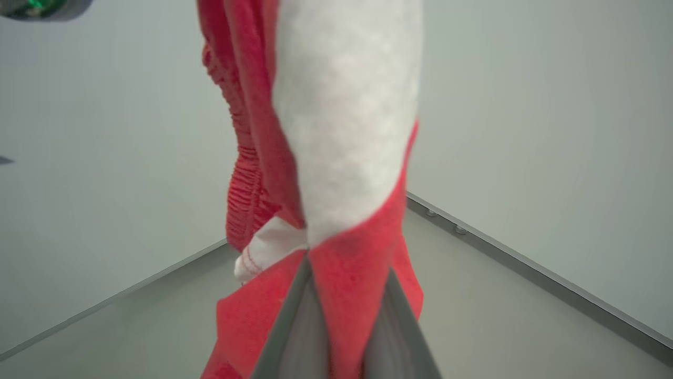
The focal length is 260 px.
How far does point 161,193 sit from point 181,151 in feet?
0.27

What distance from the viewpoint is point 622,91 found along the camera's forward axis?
14.96 inches

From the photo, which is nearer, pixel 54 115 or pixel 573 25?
pixel 54 115

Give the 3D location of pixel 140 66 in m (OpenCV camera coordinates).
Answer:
(-0.291, -0.179, 0.372)

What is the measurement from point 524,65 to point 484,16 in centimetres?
12.2

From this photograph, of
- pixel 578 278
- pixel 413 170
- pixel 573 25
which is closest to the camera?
pixel 573 25

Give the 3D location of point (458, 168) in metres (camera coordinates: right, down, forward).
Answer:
(0.295, -0.046, 0.626)

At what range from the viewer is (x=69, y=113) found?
337 mm

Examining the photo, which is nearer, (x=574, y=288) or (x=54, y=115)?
(x=54, y=115)

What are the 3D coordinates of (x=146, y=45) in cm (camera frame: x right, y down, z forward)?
(-27.8, -20.9, 36.7)

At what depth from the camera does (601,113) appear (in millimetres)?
408

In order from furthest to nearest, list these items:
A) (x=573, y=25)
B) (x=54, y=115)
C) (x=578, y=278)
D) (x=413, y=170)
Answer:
(x=413, y=170) > (x=578, y=278) > (x=573, y=25) > (x=54, y=115)

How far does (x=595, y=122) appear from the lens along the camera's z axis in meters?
0.42

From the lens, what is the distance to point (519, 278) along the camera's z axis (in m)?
0.62

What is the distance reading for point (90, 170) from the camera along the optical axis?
0.38m

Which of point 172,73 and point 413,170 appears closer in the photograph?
point 172,73

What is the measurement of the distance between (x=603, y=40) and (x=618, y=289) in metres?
0.44

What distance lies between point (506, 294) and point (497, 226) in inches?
6.31

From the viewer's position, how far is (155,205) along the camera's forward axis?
0.45m

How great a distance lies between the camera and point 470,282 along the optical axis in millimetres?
619

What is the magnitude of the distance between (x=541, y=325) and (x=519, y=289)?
83 millimetres

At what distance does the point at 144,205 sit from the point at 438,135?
0.64 meters

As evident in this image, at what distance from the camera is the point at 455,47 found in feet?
1.77
